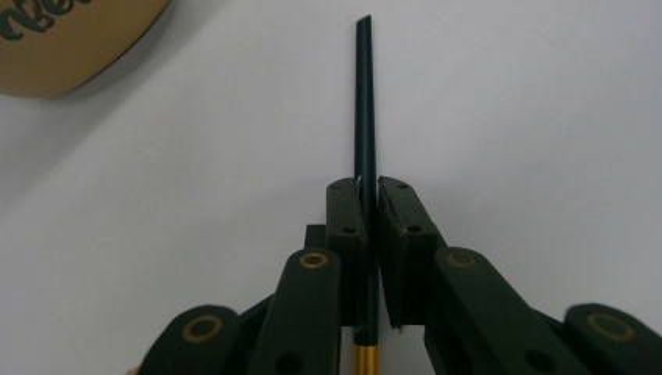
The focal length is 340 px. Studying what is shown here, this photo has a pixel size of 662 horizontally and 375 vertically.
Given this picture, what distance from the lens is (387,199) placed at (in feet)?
0.28

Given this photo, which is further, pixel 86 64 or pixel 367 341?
pixel 86 64

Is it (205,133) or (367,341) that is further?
(205,133)

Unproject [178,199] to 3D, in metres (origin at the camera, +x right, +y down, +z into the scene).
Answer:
(-0.052, 0.004, 0.116)

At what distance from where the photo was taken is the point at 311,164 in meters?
0.12

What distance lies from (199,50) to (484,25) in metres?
0.10

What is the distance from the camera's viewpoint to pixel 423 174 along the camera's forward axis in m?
0.11

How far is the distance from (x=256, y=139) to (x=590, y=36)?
12.0 cm

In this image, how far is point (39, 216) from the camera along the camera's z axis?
0.387ft

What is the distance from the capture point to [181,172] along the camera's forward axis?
0.12 metres

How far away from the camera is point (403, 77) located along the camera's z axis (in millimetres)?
117

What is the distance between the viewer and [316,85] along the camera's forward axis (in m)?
0.12

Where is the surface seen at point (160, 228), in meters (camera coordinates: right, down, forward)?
(-0.058, 0.014, 0.115)

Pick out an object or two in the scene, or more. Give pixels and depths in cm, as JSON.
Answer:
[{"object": "thin dark pen", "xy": [363, 102], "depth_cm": 11.3}]

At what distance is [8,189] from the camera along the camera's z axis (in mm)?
120

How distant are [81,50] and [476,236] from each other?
0.14 m

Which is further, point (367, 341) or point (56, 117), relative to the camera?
point (56, 117)

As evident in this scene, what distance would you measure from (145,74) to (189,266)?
0.07 metres
